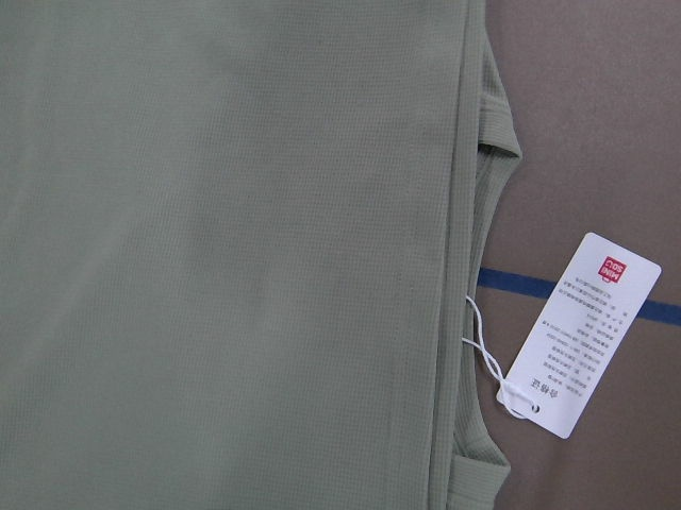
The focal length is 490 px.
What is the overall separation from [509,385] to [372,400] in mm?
70

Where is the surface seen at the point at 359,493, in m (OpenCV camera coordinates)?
(0.009, 0.125, 0.255)

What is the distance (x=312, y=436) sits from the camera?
10.29 inches

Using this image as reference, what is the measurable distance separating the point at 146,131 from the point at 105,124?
0.027m

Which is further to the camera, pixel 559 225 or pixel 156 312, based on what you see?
pixel 156 312

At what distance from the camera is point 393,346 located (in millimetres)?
260

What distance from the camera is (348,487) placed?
25.6cm

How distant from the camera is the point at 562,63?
0.267 metres

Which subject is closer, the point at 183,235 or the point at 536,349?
the point at 536,349

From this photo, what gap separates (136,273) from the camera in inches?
11.14

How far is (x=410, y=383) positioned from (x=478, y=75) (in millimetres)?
169

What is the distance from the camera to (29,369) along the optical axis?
0.287 metres

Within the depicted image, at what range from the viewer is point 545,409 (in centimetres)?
24.9

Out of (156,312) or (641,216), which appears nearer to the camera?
(641,216)

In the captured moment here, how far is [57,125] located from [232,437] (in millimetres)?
214

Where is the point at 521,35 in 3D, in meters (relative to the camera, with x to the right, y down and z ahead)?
(0.099, -0.121, 0.271)

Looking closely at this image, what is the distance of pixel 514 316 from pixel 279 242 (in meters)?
0.132

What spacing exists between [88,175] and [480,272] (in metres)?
0.234

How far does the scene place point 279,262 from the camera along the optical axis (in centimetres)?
27.3

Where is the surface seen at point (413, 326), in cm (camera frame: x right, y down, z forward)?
(3.7, 3.8, 25.8)

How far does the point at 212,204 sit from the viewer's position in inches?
11.07
